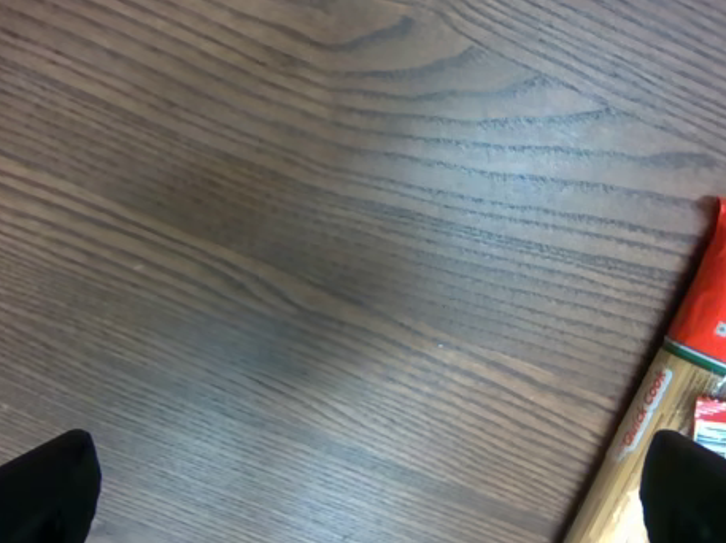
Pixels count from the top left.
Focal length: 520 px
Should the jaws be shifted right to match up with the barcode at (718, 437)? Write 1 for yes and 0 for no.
1
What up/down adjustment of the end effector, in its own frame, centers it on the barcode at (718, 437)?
down 8.2 cm
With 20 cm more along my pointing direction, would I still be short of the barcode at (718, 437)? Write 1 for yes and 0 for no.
0
